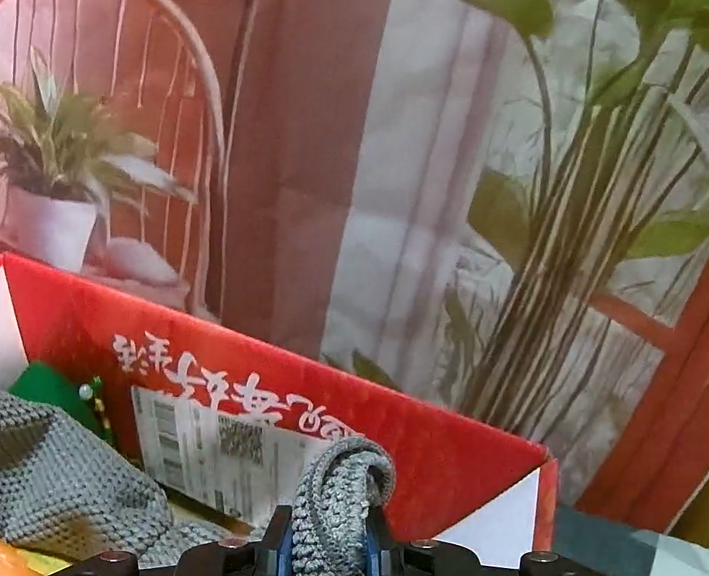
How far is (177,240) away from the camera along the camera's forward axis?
507mm

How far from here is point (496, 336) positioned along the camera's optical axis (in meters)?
0.447

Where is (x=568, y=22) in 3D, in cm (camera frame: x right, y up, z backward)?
(15.1, 19.7, -33.1)

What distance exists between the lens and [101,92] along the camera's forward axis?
1.508 ft

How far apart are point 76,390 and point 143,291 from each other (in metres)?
0.286

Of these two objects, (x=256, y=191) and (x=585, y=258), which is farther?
(x=256, y=191)

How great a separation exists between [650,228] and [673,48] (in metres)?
0.140

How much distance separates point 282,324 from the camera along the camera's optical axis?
0.512 m

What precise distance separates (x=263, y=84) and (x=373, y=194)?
130 mm

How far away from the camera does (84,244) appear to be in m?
0.543

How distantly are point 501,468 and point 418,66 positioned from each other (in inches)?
11.60

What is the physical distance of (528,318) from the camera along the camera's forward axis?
1.409ft

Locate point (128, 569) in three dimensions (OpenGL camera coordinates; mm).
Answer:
(-38, -45, -74)

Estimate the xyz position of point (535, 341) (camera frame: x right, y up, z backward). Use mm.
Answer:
(152, -41, -433)

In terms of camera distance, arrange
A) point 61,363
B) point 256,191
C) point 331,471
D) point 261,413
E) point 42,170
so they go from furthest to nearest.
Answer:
1. point 42,170
2. point 256,191
3. point 61,363
4. point 261,413
5. point 331,471

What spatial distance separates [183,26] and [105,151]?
15.2 centimetres

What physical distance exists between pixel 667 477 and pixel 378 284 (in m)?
0.325

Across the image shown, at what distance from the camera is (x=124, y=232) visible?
521 millimetres

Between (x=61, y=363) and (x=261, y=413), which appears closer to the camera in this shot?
(x=261, y=413)

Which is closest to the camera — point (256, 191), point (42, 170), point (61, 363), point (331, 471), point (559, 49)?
point (331, 471)

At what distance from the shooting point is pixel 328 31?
38.7cm

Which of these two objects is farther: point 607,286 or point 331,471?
point 607,286

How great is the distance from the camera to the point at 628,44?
12.66 inches
